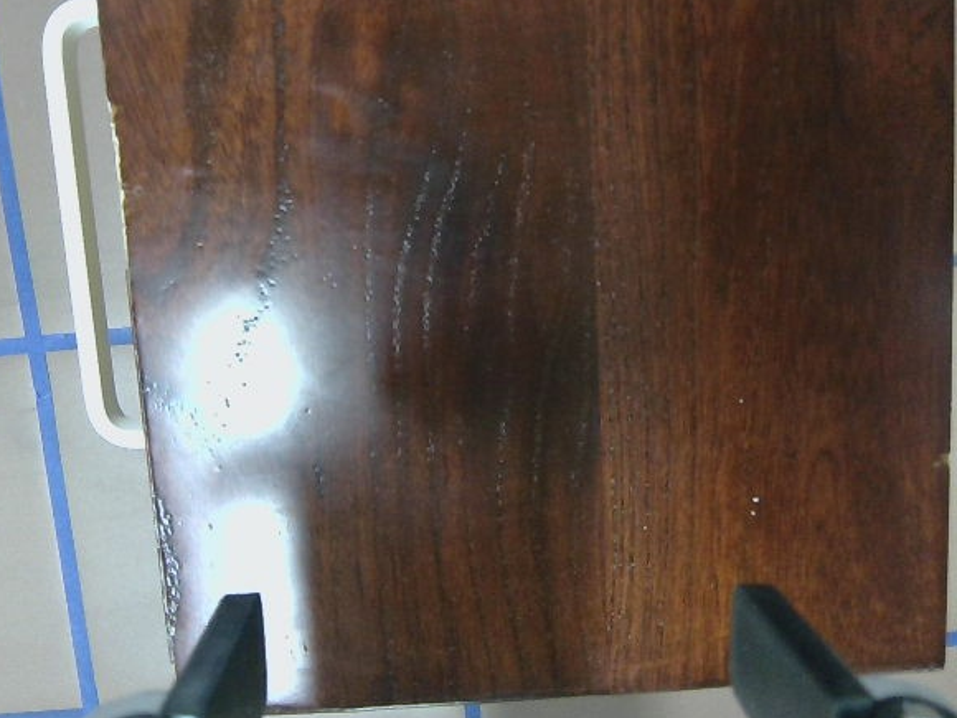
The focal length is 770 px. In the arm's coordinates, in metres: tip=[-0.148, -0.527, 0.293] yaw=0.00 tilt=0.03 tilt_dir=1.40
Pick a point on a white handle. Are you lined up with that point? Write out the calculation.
White handle: pixel (75, 18)
Where the gripper would land: (472, 485)
Gap right in the picture ≈ -0.139 m
Gap up in the picture ≈ 0.164 m
Picture right, in the arm's axes = (cos(yaw), sin(yaw)) = (cos(0.00), sin(0.00)) = (1.000, 0.000)
Picture up, in the arm's axes = (-sin(yaw), cos(yaw)) = (0.000, 1.000)
Move = gap right × picture right + gap up × picture up = -0.139 × (1.000, 0.000) + 0.164 × (0.000, 1.000) = (-0.139, 0.164) m
Target = tip + move = (-0.148, -0.527) + (-0.139, 0.164) = (-0.287, -0.363) m
Length of the move = √((-0.139)² + 0.164²) = 0.215 m
Lined up (within 0.02 m)? 0.215 ≥ 0.02, so no
